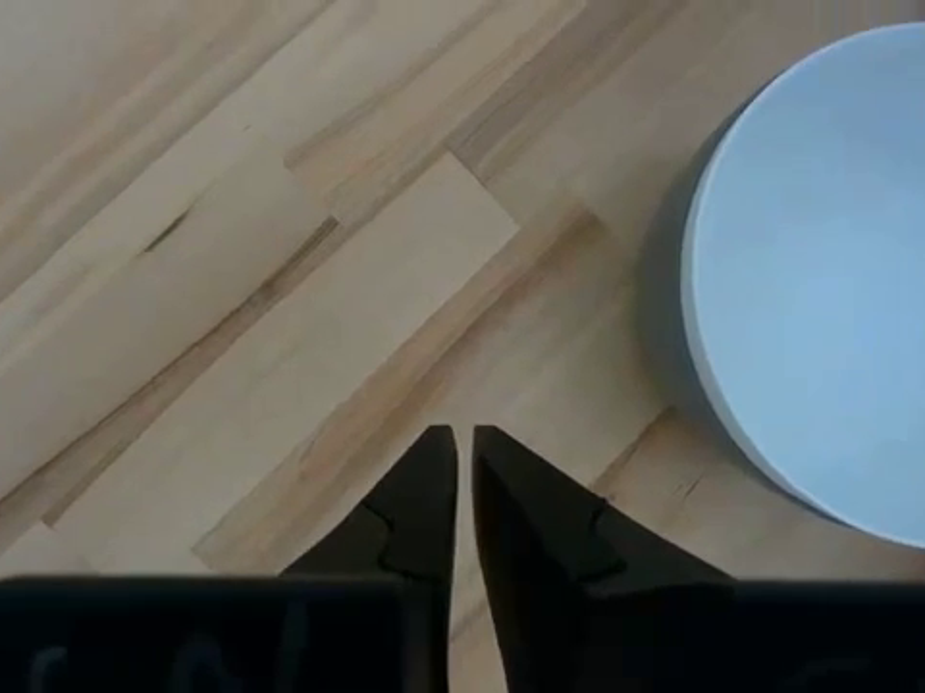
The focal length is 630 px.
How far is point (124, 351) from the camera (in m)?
0.227
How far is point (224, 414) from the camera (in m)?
0.230
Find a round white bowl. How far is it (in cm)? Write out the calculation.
Pixel: (854, 241)
Edge pixels: (851, 37), (851, 524)
Size in pixels = 524 - 37 = 487 px
Actual size: about 14.1 cm
Distance = focal length * actual size / size in pixels = 630 * 14.1 / 487 = 18.2 cm
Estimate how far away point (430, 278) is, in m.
0.239
